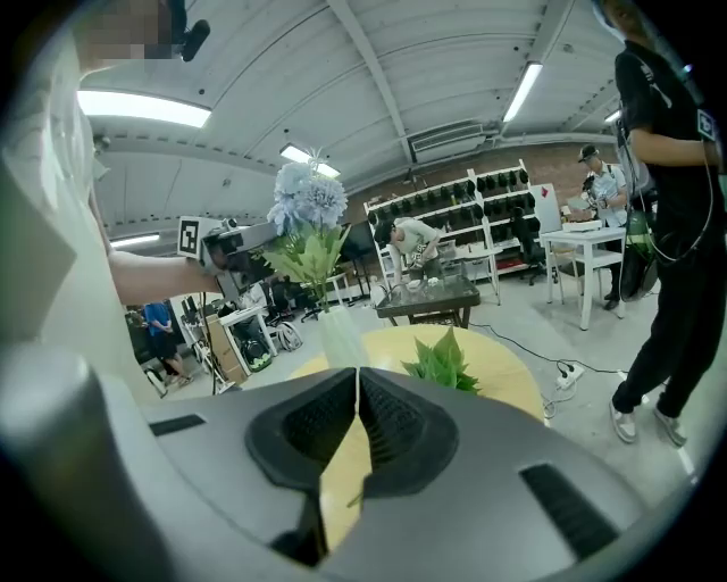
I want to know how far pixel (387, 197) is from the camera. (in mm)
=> about 3370 mm
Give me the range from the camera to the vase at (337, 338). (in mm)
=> about 256 mm
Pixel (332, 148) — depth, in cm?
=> about 237.5 cm
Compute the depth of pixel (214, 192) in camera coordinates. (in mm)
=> about 2238 mm
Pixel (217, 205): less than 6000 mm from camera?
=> yes
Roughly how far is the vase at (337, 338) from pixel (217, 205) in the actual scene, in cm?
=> about 410.8 cm
